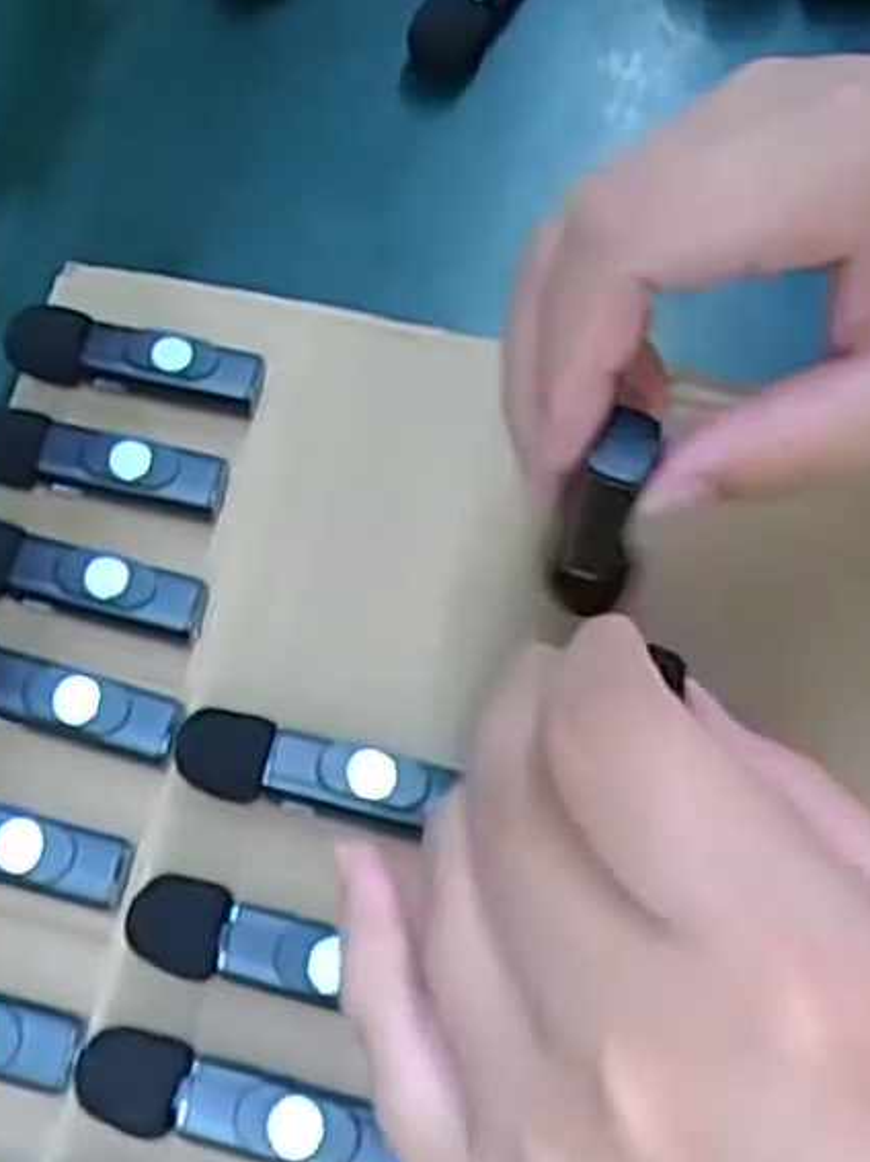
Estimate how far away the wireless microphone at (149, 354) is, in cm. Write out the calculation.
Edge pixels: (6, 334), (260, 392)
Physical span parallel to the image plane ~ 6.6 cm
Span in pixels = sqrt((260 - 6)**2 + (392 - 334)**2) = 261 px
Focal length ~ 1360 px
Depth = focal length * physical span / span in pixels = 1360 * 6.6 / 261 = 34.4 cm
